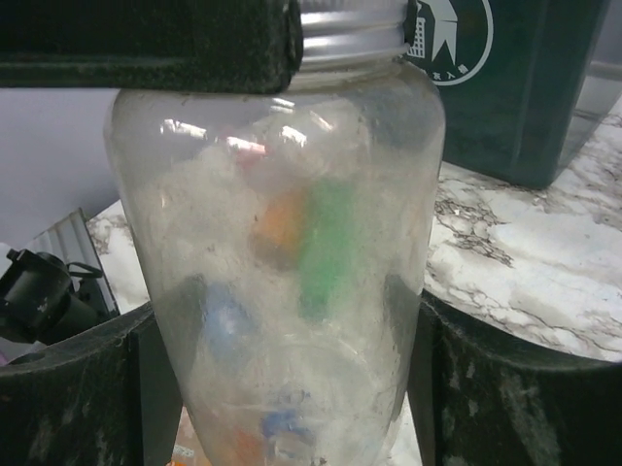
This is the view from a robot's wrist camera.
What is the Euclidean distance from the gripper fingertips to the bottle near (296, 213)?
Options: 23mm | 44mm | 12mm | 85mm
85mm

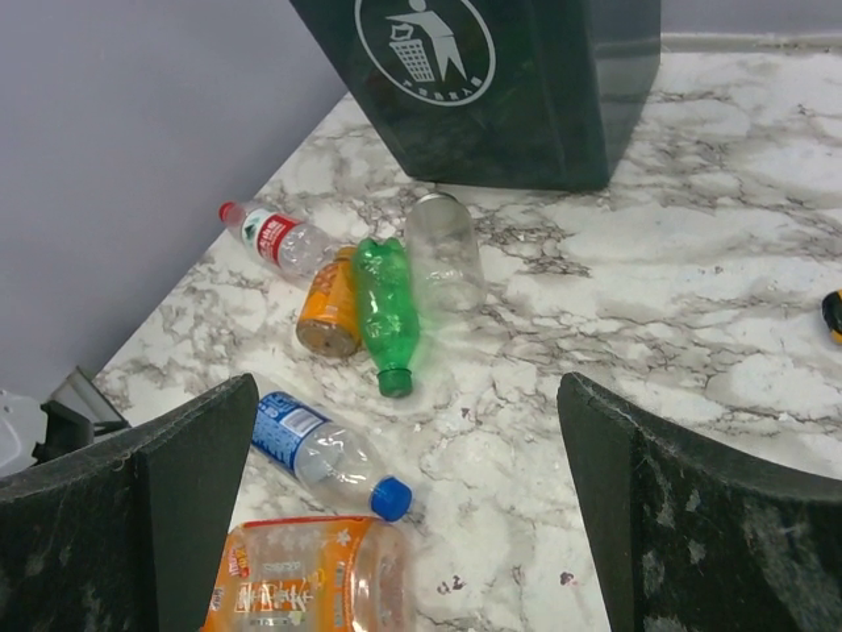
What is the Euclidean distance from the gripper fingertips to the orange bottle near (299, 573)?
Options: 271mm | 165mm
271mm

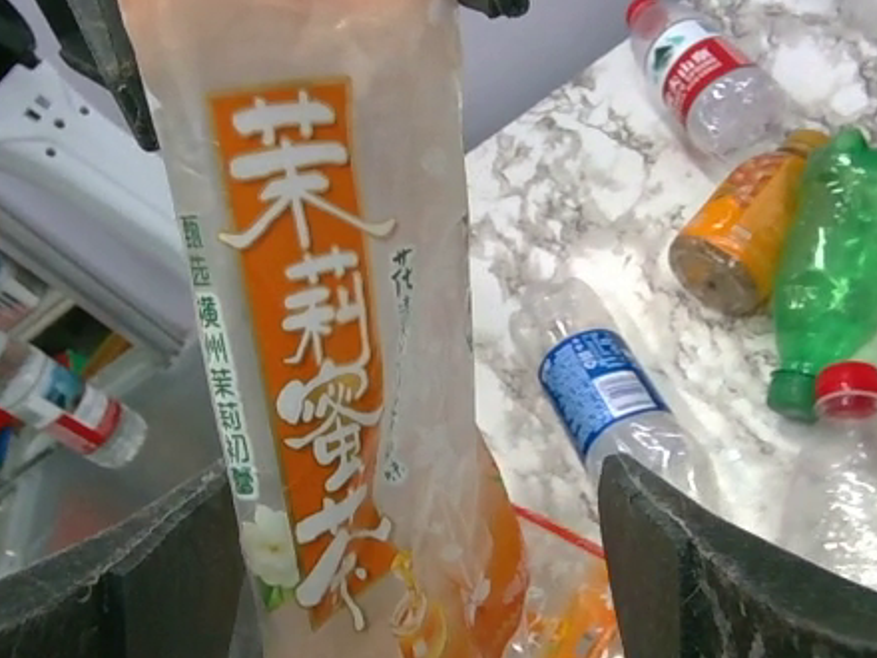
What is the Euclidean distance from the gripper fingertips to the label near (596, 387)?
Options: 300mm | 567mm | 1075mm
300mm

